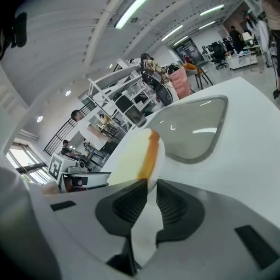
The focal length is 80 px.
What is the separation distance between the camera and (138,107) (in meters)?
2.285

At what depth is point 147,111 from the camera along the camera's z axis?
271.9 cm

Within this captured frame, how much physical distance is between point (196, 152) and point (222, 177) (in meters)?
0.071

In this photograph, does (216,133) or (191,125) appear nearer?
(216,133)

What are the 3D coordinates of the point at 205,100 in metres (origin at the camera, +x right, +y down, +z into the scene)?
(0.236, -0.148, 0.228)

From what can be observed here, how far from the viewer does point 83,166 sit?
0.258 m

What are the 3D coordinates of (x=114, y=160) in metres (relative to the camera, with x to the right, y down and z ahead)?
(-0.159, 0.123, 0.509)

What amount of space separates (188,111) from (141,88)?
8.898 ft

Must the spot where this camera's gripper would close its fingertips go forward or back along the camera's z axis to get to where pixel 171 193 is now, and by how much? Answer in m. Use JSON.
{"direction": "back", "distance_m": 0.032}

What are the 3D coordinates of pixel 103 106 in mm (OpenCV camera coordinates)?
(-1064, -936, 2258)

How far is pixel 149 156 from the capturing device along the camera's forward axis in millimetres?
120

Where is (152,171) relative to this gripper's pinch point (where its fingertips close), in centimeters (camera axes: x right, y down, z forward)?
(0.6, -0.5, 0.6)

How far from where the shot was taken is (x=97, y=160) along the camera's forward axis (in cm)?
356.4

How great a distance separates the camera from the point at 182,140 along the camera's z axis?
0.655ft

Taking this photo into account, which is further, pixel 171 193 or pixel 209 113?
pixel 209 113

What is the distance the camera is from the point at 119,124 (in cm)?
247.0

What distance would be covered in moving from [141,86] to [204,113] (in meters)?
2.817

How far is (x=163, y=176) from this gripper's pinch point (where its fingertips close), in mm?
87

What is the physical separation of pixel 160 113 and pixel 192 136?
30.2cm

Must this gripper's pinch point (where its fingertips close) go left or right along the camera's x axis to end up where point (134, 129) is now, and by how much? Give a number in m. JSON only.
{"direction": "left", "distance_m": 0.051}

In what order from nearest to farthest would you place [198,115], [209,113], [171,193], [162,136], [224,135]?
1. [171,193]
2. [224,135]
3. [209,113]
4. [198,115]
5. [162,136]

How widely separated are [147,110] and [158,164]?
2876 mm

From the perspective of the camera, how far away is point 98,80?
168.1 cm

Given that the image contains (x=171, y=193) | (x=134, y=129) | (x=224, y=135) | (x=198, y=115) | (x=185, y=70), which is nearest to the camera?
(x=171, y=193)

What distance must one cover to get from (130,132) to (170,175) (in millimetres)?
547

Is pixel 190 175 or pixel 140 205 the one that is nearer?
pixel 140 205

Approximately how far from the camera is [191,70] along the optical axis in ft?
4.959
